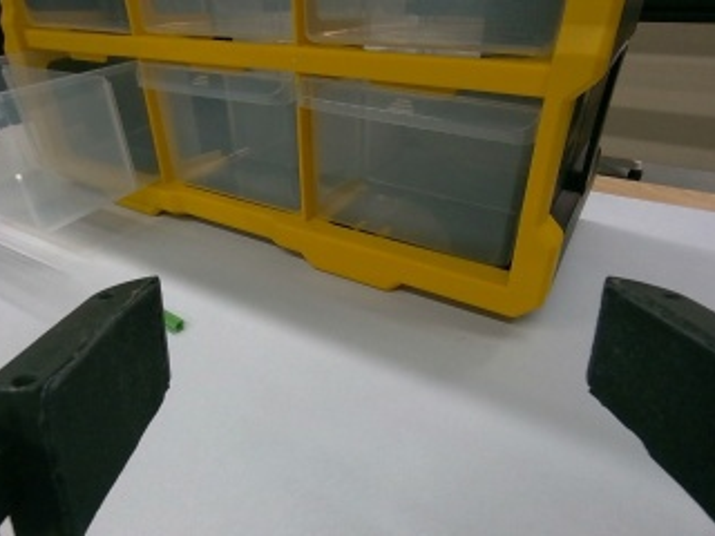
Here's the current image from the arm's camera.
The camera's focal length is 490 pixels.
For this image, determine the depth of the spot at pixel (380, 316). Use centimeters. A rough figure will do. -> I'd say 25 cm.
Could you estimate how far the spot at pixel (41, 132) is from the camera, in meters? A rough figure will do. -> Roughly 0.26 m.
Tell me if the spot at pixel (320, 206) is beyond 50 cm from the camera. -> no
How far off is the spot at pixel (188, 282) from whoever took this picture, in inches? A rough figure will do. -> It's roughly 11 in from the lens.
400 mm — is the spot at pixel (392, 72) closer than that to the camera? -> yes
